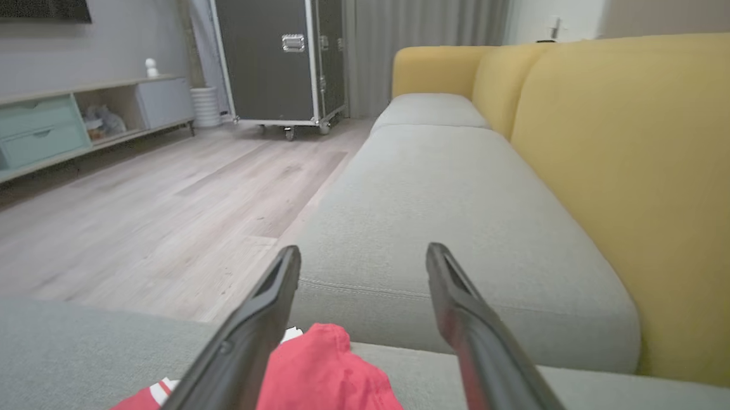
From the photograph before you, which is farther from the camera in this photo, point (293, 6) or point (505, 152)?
point (293, 6)

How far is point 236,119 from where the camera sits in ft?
8.200

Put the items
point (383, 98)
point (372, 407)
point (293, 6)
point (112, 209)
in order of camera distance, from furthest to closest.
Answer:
point (383, 98) → point (293, 6) → point (112, 209) → point (372, 407)

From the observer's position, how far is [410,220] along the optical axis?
573 millimetres

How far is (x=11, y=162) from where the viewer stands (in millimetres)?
1445

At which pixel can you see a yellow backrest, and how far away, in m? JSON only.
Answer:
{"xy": [650, 166], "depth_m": 0.490}

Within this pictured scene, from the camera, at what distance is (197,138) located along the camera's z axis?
2.636 m

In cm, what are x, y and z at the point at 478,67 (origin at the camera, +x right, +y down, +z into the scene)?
(79.5, -96.1, 226.7)

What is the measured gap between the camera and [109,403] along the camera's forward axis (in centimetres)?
24.3

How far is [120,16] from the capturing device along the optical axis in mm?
2324

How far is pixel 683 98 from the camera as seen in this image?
453 millimetres

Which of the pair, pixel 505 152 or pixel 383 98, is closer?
pixel 505 152

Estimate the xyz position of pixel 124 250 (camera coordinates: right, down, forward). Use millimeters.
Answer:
(-895, 168, 1120)

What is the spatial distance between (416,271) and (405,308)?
5.8 centimetres

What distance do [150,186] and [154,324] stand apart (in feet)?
5.474

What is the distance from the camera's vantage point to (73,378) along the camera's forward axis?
0.869 ft

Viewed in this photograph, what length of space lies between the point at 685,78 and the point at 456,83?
2.023 m

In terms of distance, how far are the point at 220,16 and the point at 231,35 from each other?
132 millimetres
